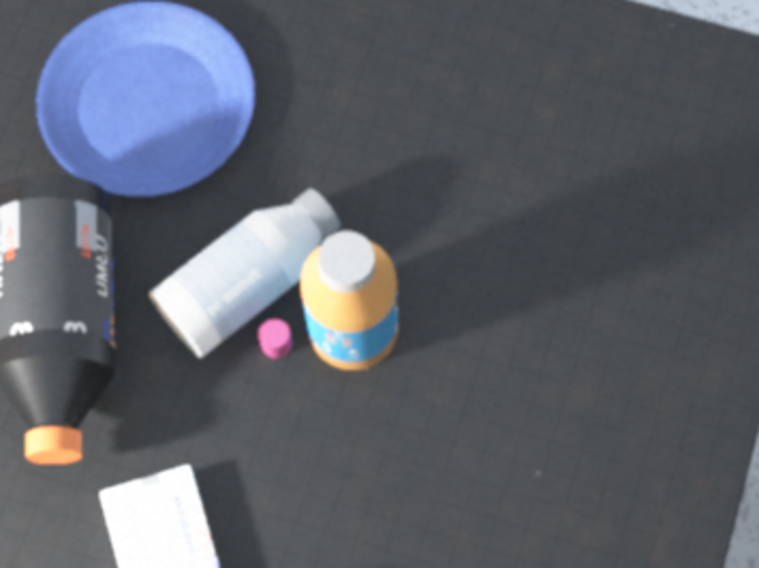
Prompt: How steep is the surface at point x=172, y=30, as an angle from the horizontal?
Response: around 27°

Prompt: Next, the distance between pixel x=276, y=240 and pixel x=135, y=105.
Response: around 15 centimeters

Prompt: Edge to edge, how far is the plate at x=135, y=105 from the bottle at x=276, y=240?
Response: around 5 centimeters

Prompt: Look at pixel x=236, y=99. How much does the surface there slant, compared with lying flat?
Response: around 28°

